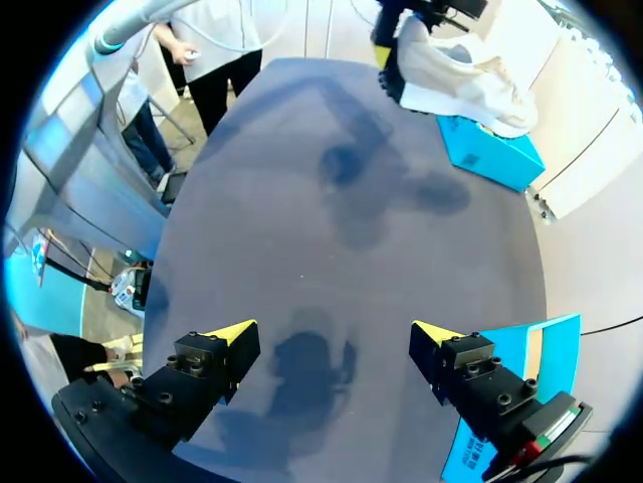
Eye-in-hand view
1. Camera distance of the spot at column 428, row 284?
0.352 m from the camera.
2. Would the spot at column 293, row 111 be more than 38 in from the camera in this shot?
no
